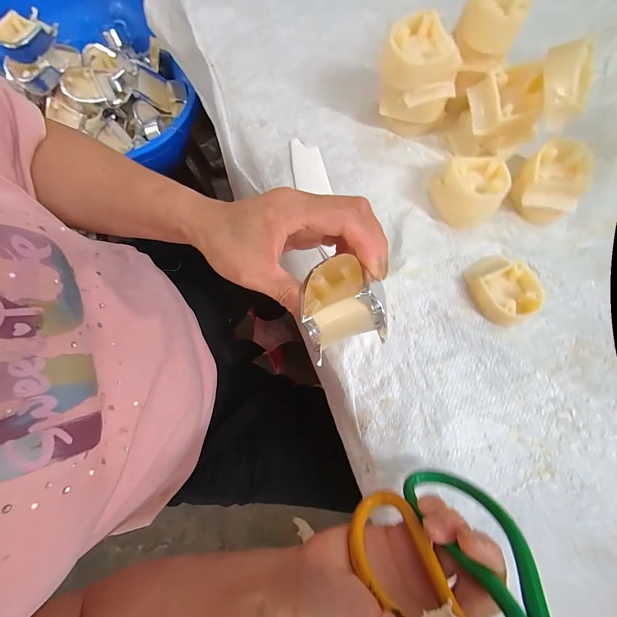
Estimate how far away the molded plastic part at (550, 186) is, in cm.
27.4
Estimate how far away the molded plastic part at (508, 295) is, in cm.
26.5
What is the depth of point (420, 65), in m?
0.24
